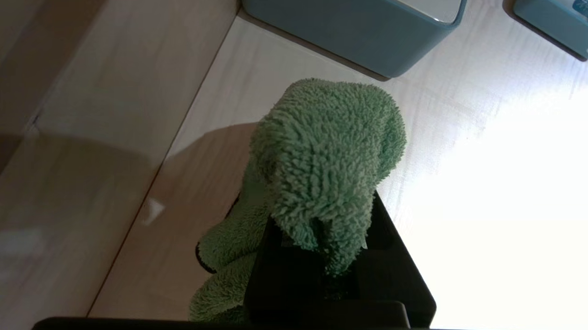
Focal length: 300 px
Pixel (39, 256) sits 134 millimetres from the camera.
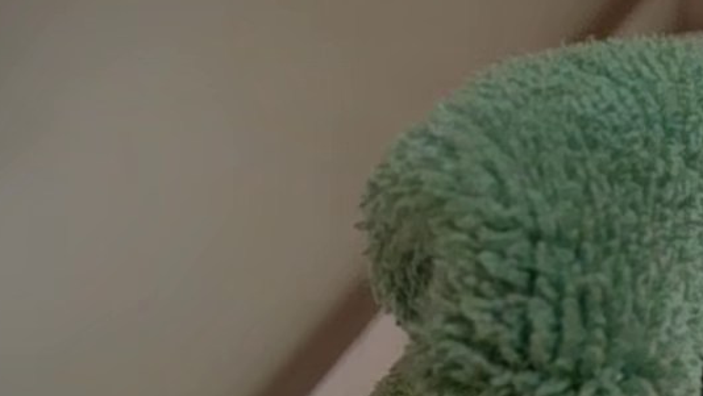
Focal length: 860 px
Pixel (328, 336) sits 382 millimetres from the camera.
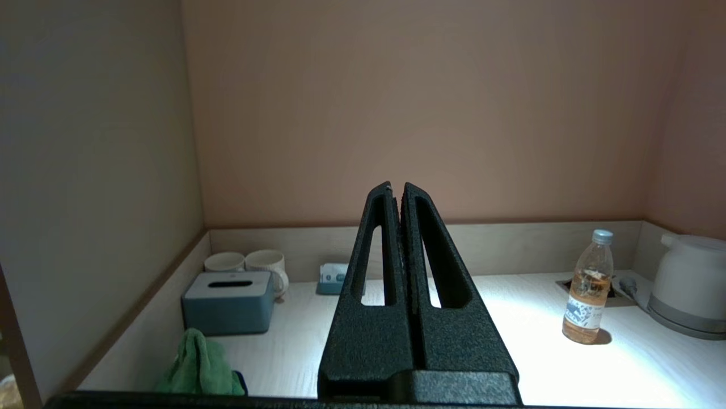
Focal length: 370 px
Pixel (623, 362) sits 691 millimetres from the camera.
